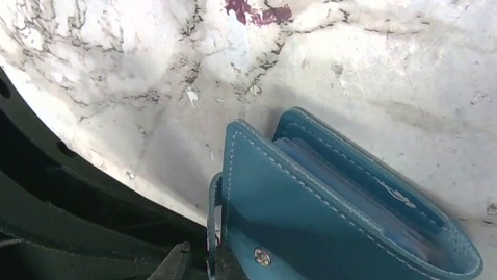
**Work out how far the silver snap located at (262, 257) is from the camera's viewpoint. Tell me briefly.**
Depth: 15.1 cm.

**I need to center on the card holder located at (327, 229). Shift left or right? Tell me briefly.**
That's right.

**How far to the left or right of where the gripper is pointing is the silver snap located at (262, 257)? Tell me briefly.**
About 2.1 cm right, I think.

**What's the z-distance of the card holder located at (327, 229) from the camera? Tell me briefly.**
Close to 11.8 cm.

